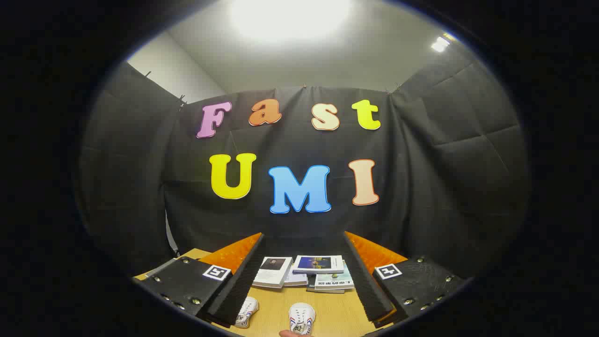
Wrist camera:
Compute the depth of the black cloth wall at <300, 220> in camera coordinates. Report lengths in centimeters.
85.3 centimeters
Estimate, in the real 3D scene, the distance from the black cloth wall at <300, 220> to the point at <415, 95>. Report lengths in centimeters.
121.4 centimeters
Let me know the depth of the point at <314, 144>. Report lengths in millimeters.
933 millimeters
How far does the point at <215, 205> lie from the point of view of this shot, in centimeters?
88.1 centimeters
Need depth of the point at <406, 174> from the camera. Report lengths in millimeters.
811 millimeters
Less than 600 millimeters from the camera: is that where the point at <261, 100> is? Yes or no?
no
